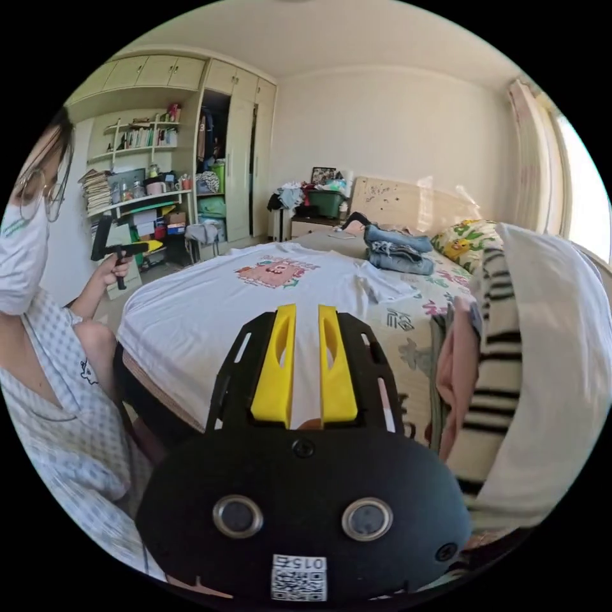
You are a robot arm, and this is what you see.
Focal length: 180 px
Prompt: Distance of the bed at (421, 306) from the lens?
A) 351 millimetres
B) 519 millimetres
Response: B) 519 millimetres

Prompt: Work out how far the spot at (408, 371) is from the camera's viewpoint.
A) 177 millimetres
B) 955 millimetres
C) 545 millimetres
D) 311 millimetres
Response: D) 311 millimetres

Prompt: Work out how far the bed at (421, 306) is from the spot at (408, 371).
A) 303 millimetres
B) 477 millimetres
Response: A) 303 millimetres

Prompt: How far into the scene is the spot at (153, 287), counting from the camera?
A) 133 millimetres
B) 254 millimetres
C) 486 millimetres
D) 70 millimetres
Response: C) 486 millimetres

